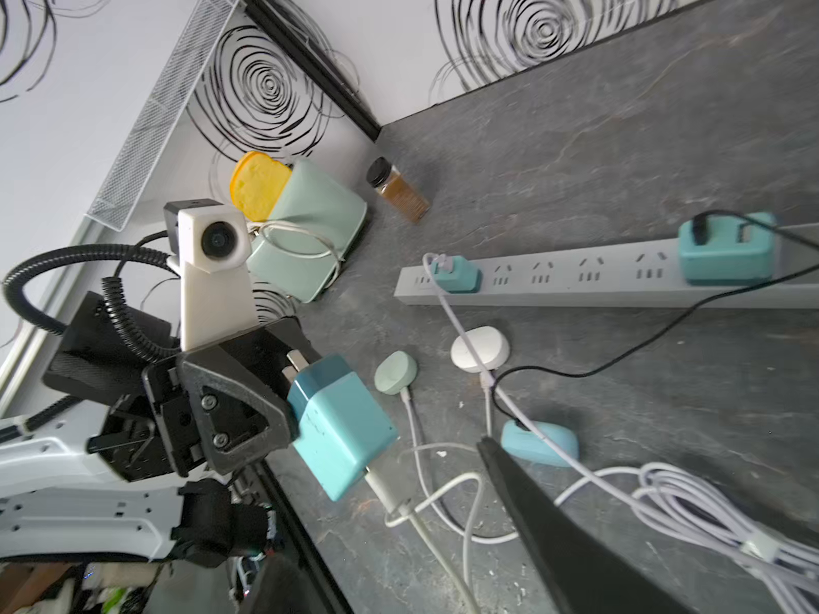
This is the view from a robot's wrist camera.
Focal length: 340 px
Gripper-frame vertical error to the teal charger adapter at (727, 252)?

The gripper-frame vertical offset from the gripper line to the teal charger adapter at (727, 252) comes out to 16 millimetres up.

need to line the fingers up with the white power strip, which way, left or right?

Relative to the gripper, the white power strip is on the right.

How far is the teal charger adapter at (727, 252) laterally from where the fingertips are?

Laterally, the teal charger adapter at (727, 252) lies away from the gripper tips by 234 millimetres to the right.

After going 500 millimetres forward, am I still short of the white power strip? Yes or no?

no

